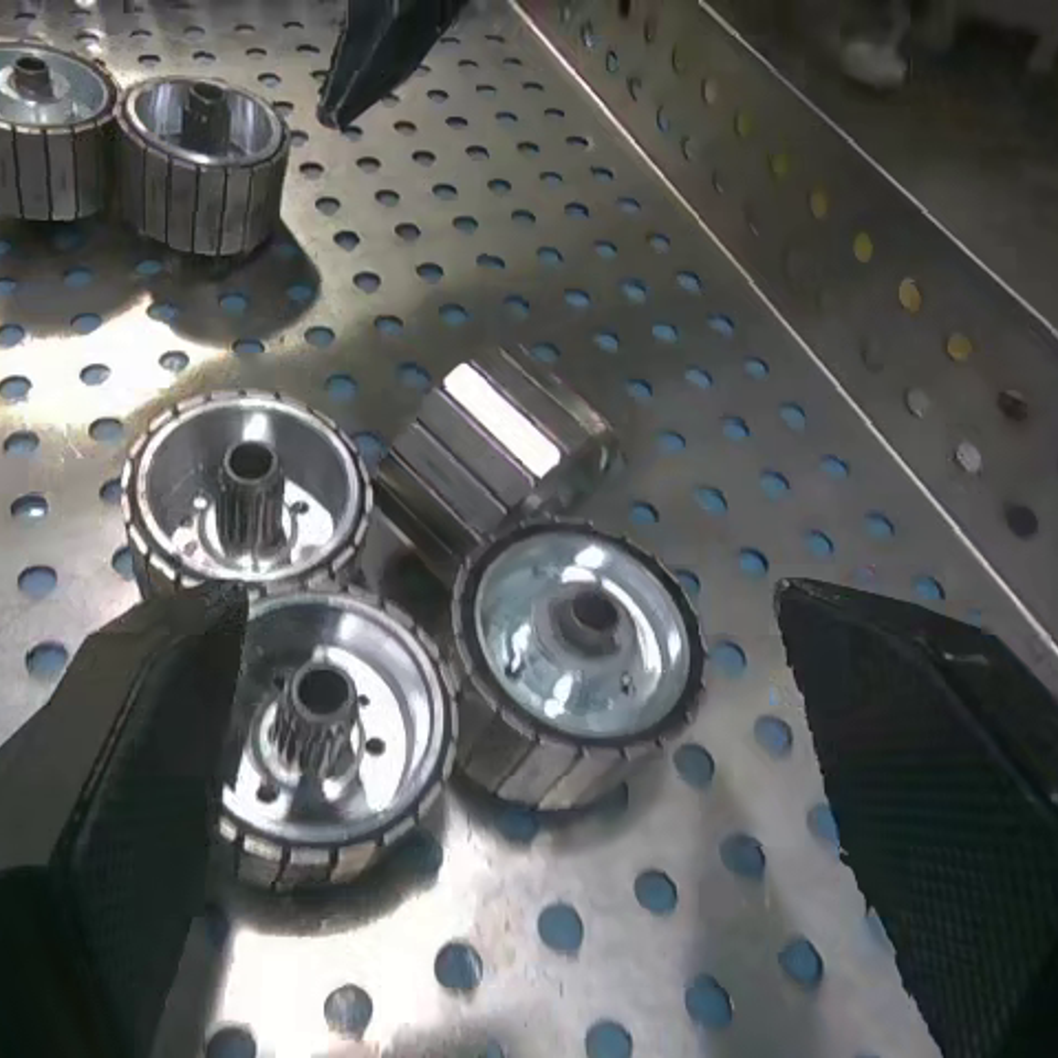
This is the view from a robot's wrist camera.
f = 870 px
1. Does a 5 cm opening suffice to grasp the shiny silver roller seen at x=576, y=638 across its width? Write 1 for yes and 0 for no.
1
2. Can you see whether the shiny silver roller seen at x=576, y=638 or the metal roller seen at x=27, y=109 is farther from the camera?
The metal roller.
